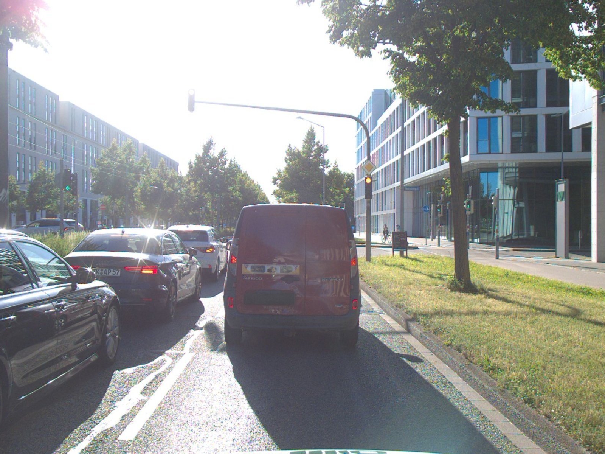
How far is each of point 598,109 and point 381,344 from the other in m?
25.5

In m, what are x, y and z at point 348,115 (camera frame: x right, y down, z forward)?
(1.77, -4.09, 23.56)

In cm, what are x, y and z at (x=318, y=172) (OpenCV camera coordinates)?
(176, -570, 6658)

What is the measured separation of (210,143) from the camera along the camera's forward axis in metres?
69.2

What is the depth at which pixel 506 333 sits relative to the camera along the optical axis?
8085 mm

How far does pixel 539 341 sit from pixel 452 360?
4.14ft

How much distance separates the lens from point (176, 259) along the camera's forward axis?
9.91 m

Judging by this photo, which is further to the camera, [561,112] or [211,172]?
[211,172]

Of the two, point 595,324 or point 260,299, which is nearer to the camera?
point 260,299

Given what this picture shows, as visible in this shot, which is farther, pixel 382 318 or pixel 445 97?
pixel 445 97

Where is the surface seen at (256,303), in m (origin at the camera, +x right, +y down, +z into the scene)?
(-0.57, 0.90, 7.52)

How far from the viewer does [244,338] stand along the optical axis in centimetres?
817

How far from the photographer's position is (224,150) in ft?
227

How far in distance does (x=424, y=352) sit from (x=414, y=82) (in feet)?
29.2

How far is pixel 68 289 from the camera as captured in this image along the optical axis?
5.51 meters

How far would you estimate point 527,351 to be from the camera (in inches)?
269

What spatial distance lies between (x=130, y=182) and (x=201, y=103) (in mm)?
47878

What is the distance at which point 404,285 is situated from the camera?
13902 mm

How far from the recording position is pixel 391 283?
1457 centimetres

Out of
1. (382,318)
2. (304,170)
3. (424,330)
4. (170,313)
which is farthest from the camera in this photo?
(304,170)

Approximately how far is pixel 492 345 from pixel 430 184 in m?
67.7

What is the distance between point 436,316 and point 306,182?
57.5 m

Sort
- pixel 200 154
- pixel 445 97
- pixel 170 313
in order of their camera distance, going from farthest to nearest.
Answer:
pixel 200 154, pixel 445 97, pixel 170 313
